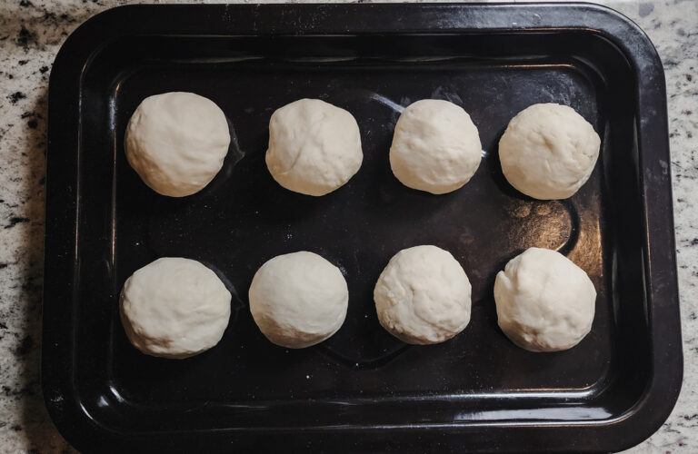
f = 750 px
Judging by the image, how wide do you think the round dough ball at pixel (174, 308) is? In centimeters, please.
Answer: 7.0
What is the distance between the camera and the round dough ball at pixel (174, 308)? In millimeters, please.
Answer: 477
